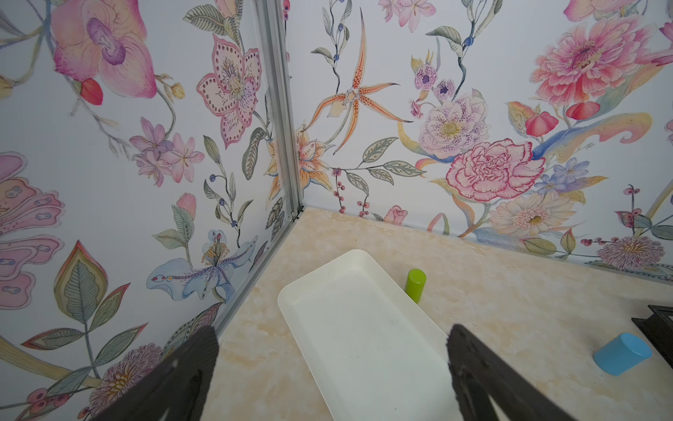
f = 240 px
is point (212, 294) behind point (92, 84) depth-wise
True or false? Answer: true
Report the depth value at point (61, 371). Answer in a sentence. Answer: It's about 24.5 cm away.
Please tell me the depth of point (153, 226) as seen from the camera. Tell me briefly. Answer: About 31.2 cm.
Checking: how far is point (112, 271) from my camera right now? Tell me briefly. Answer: Roughly 27.4 cm.
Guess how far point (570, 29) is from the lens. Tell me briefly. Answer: Looks like 33.6 cm.
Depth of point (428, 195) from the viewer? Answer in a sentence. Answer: I'd say 54.6 cm.
